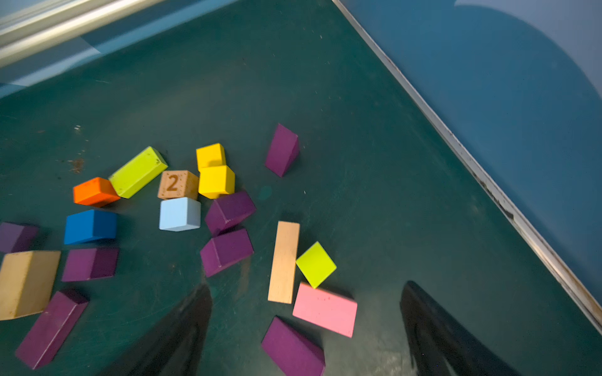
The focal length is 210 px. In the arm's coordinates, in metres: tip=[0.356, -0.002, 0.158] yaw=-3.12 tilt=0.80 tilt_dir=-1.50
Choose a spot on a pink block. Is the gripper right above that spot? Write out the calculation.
Pink block: at (324, 309)
Where the gripper would land: (307, 277)
Offset right in the image ≈ 0.017 m
Offset up in the image ≈ -0.028 m
Image right, in the arm's axes = (cos(yaw), sin(yaw)) = (cos(-3.12), sin(-3.12)) = (-1.000, -0.022)
Image up, in the arm's axes = (-sin(yaw), cos(yaw)) = (0.022, -1.000)
Move = offset right × image right + offset up × image up = 0.017 × (-1.000, -0.022) + (-0.028) × (0.022, -1.000) = (-0.018, 0.028) m
New position = tip + move = (0.356, -0.002) + (-0.018, 0.028) = (0.338, 0.026) m
Length of the move = √((-0.018)² + 0.028²) = 0.033 m
Lined up (within 0.02 m)? 0.033 ≥ 0.02, so no
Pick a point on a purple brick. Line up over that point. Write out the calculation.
Purple brick: at (293, 348)
Where the gripper would land: (307, 277)
Offset right in the image ≈ -0.013 m
Offset up in the image ≈ -0.059 m
Image right, in the arm's axes = (cos(yaw), sin(yaw)) = (cos(-3.12), sin(-3.12)) = (-1.000, -0.022)
Image up, in the arm's axes = (-sin(yaw), cos(yaw)) = (0.022, -1.000)
Move = offset right × image right + offset up × image up = -0.013 × (-1.000, -0.022) + (-0.059) × (0.022, -1.000) = (0.012, 0.059) m
New position = tip + move = (0.356, -0.002) + (0.012, 0.059) = (0.368, 0.057) m
Length of the move = √(0.012² + 0.059²) = 0.060 m
Lined up already (within 0.02 m)? 0.060 ≥ 0.02, so no
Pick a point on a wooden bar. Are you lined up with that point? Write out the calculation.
Wooden bar: at (283, 262)
Where the gripper would land: (307, 277)
Offset right in the image ≈ -0.026 m
Offset up in the image ≈ 0.013 m
Image right, in the arm's axes = (cos(yaw), sin(yaw)) = (cos(-3.12), sin(-3.12)) = (-1.000, -0.022)
Image up, in the arm's axes = (-sin(yaw), cos(yaw)) = (0.022, -1.000)
Move = offset right × image right + offset up × image up = -0.026 × (-1.000, -0.022) + 0.013 × (0.022, -1.000) = (0.026, -0.012) m
New position = tip + move = (0.356, -0.002) + (0.026, -0.012) = (0.382, -0.014) m
Length of the move = √(0.026² + (-0.012)²) = 0.029 m
Lined up (within 0.02 m)? 0.029 ≥ 0.02, so no
